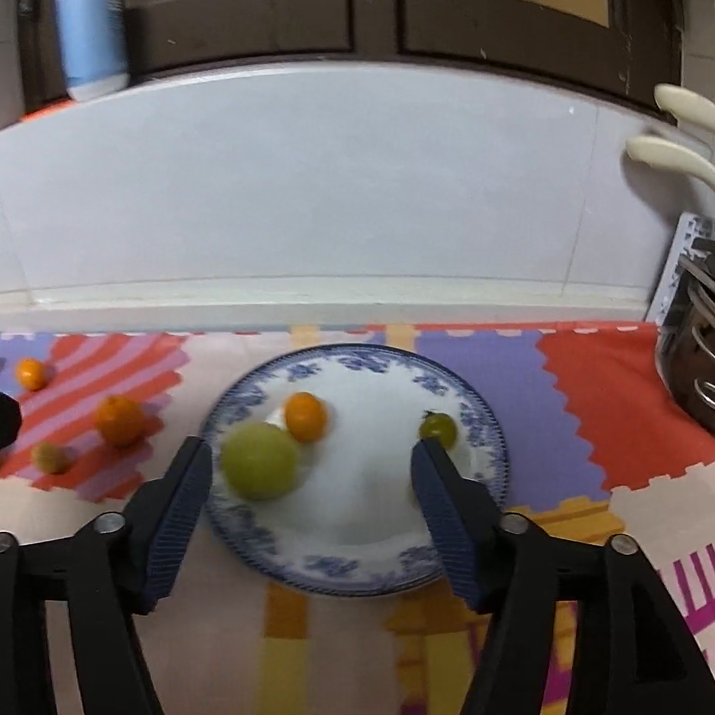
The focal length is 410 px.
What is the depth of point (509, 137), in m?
0.28
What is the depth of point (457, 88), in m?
0.26
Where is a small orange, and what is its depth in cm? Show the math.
Location: (306, 416)
Edge pixels: (306, 392), (306, 443)
Span in pixels = 443 - 392 = 51 px
Actual span ~ 3.6 cm
Depth = focal length * actual span / span in pixels = 410 * 3.6 / 51 = 28.9 cm
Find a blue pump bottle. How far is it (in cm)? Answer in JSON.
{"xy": [90, 24], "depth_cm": 23.2}
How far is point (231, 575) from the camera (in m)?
0.20
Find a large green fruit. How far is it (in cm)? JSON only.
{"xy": [258, 461], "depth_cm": 22.7}
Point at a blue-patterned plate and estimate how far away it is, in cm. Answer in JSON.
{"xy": [493, 441], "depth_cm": 26.1}
